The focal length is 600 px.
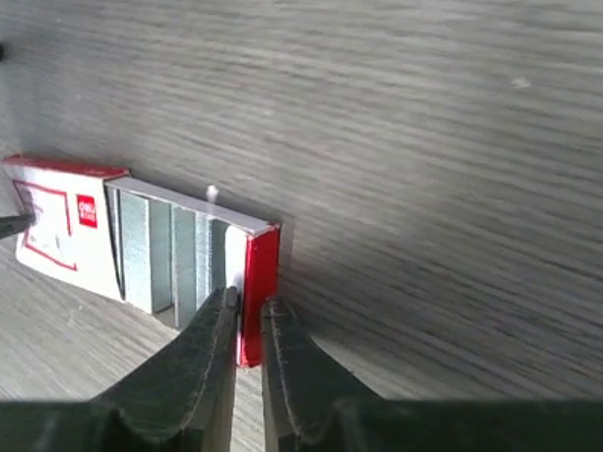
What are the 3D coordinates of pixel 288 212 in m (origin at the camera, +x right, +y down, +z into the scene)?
(-0.003, -0.003, 0.141)

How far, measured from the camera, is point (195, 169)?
157mm

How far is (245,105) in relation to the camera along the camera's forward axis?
0.140 metres

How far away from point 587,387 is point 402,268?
40 mm

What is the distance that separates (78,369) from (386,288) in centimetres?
15.2

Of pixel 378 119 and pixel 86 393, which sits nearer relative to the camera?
pixel 378 119

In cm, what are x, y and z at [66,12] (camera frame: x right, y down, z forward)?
(-7.1, -6.4, 17.4)

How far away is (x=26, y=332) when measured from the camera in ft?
0.827

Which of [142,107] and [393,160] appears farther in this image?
[142,107]

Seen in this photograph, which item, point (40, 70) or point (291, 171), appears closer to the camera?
point (291, 171)

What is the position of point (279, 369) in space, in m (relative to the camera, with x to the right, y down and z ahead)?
(-0.004, 0.023, 0.095)

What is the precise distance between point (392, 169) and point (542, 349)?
1.72 inches

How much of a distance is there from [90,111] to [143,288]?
0.187 ft

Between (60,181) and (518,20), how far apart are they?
0.458ft

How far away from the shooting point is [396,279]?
12.7cm

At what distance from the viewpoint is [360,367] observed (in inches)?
5.50

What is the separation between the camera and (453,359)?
0.124m

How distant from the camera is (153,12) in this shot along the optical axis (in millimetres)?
151

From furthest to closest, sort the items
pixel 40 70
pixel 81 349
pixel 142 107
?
pixel 81 349
pixel 40 70
pixel 142 107

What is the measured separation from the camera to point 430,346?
0.415 ft

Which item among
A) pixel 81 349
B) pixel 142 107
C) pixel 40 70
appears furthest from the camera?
pixel 81 349

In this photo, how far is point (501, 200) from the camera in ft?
0.358

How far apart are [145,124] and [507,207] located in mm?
101
